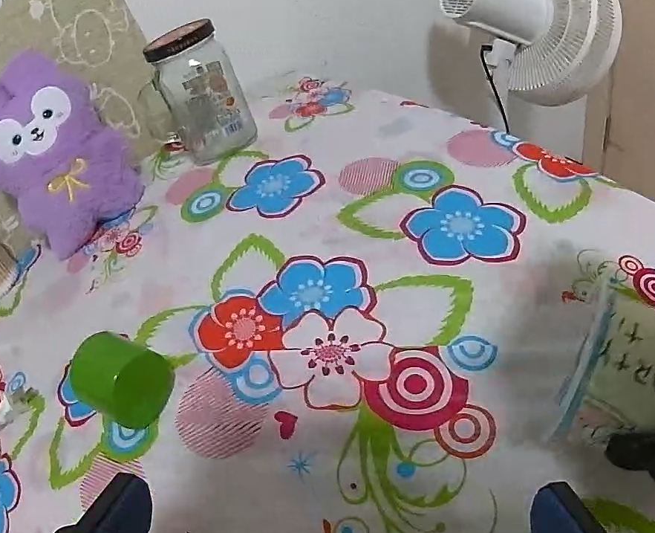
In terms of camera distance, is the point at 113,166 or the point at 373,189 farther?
the point at 113,166

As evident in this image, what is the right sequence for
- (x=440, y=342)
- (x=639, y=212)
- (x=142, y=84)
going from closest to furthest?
(x=440, y=342) < (x=639, y=212) < (x=142, y=84)

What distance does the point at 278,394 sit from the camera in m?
0.25

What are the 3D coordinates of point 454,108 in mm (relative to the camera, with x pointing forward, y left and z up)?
(868, -253, 328)

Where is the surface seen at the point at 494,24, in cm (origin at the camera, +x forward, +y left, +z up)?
(58.8, -24.2, 37.6)

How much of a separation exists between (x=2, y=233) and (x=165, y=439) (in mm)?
394

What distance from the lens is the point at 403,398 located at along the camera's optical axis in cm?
22.9

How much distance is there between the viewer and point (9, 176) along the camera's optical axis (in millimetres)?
375

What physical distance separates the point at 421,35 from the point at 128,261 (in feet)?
2.07

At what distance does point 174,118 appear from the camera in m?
0.43

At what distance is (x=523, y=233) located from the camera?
28.8 cm

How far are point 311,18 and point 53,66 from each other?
0.36 metres

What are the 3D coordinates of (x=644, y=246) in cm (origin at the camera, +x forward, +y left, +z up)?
(25.6, -21.3, 2.3)

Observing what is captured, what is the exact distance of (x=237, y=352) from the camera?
0.28m

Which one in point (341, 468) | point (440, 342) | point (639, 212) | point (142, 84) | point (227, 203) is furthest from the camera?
point (142, 84)

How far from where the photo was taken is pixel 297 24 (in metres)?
0.59

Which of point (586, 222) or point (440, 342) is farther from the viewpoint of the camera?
point (586, 222)

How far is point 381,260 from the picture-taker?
0.30 m

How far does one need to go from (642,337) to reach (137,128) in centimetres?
55.3

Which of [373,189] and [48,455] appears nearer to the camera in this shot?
[48,455]

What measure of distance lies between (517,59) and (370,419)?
2.193ft

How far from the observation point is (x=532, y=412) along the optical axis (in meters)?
0.20

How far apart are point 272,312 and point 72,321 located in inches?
7.89
